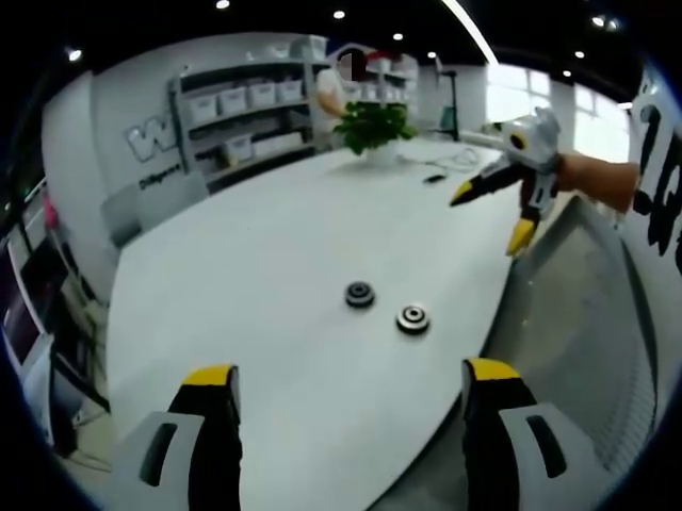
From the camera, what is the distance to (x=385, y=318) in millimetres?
296

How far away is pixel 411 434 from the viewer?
16.9 centimetres

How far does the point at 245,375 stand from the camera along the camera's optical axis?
238 millimetres

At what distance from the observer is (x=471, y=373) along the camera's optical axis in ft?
0.288

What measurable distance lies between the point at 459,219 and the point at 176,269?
0.709m

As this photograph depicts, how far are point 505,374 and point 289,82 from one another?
2.639 metres

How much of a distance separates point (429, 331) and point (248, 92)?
2450mm

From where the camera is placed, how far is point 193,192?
39.20 inches

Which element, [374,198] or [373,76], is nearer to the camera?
[374,198]

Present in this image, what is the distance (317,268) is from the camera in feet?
1.311

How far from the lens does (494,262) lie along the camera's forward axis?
1.176ft

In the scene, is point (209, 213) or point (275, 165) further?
point (275, 165)

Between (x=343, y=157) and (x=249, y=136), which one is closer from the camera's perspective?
(x=343, y=157)

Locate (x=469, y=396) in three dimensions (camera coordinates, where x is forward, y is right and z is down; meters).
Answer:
(0.076, 0.054, 0.060)

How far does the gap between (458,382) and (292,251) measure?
0.376 m

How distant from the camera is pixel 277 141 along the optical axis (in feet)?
7.482

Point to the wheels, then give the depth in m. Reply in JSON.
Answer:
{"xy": [361, 295], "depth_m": 0.311}

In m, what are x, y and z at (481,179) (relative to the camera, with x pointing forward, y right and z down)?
(0.265, 0.191, -0.116)
